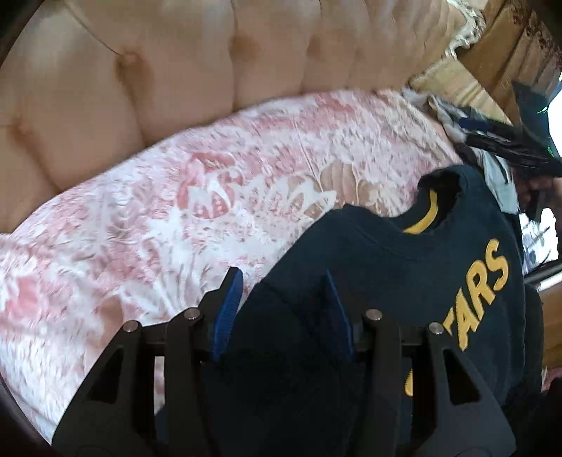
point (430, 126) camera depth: 37.1 cm.
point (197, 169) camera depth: 17.9 cm.
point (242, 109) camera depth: 26.0 cm.
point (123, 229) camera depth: 14.1 cm.
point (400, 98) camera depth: 42.6 cm.
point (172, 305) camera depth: 12.6 cm.
